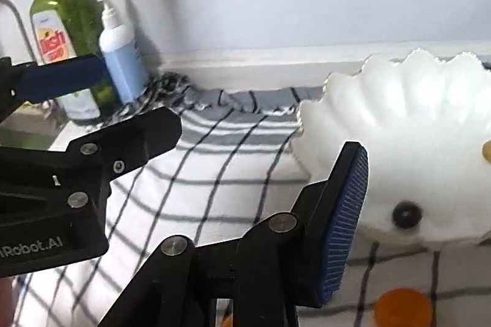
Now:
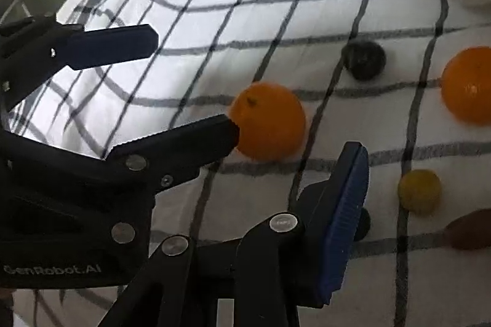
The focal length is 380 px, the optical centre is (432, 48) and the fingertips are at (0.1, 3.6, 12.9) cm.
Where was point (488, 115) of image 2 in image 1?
out of view
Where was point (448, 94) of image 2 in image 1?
[380, 318]
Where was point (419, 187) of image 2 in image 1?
out of view
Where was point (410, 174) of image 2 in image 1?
out of view
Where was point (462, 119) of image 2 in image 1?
out of view
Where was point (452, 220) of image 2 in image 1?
out of view
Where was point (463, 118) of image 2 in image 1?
out of view
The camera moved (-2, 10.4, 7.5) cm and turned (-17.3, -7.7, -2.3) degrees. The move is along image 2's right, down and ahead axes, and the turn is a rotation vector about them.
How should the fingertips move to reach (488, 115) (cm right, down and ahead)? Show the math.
In image 1: out of view, so can't triangulate
Depth by eye ~ 20.5 cm
Right of the camera = (x - centre x) * depth / focal length = (488 - 432) * 20.5 / 380 = 3.0 cm
Down from the camera = (y - centre y) * depth / focal length = (115 - 48) * 20.5 / 380 = 3.6 cm
Offset = (right, down, depth) - fingertips = (3.0, 3.6, 20.5) - (0.1, 3.6, 12.9) = (2.9, 0.0, 7.6) cm
Between the fingers? no
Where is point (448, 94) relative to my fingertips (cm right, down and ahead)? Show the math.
In image 1: (380, 318)
Lens distortion: too large to triangulate
Depth by eye ~ 21.1 cm
Right of the camera = (x - centre x) * depth / focal length = (448 - 432) * 21.1 / 380 = 0.9 cm
Down from the camera = (y - centre y) * depth / focal length = (94 - 48) * 21.1 / 380 = 2.6 cm
Offset = (right, down, depth) - fingertips = (0.9, 2.6, 21.1) - (0.1, 3.6, 12.9) = (0.8, -1.0, 8.2) cm
Between the fingers? no
